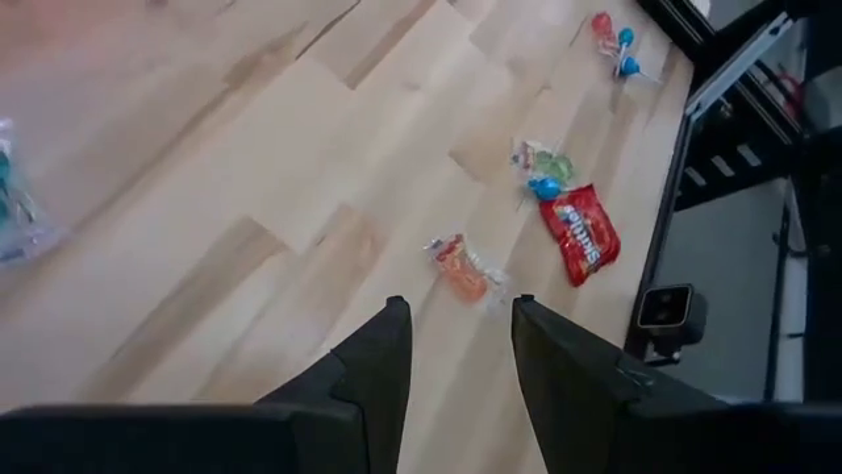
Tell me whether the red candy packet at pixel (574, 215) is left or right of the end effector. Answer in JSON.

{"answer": "right"}

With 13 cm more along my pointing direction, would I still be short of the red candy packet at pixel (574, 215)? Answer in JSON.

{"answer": true}

